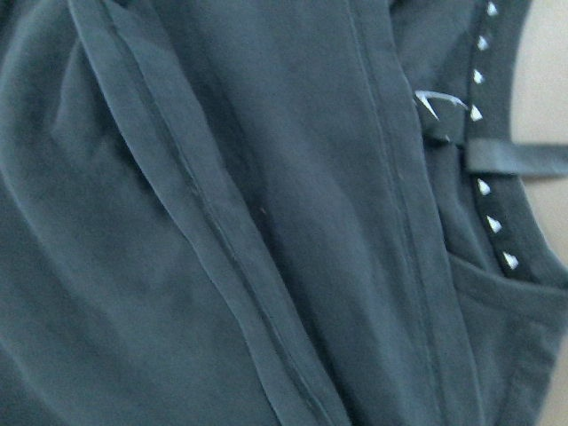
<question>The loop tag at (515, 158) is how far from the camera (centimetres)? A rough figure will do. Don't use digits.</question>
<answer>twenty-one centimetres</answer>
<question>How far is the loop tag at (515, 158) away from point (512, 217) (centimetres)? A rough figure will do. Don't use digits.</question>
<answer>three centimetres</answer>
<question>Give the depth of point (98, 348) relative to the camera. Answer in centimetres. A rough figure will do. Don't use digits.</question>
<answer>nineteen centimetres</answer>
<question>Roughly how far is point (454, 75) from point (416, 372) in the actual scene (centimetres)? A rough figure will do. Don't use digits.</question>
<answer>fifteen centimetres</answer>
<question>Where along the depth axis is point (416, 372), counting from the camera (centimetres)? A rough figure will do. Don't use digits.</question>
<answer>nineteen centimetres</answer>
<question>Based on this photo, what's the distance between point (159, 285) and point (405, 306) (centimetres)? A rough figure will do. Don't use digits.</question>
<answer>twelve centimetres</answer>
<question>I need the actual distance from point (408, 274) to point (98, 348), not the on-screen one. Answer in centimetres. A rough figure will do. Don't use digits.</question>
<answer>fifteen centimetres</answer>
